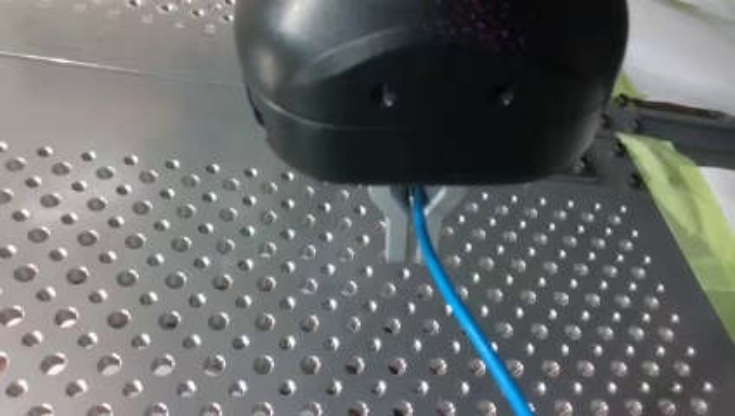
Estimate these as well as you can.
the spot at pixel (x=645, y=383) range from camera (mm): 271
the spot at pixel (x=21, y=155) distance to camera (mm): 259
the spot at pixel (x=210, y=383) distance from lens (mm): 216
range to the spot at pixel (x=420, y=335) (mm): 254
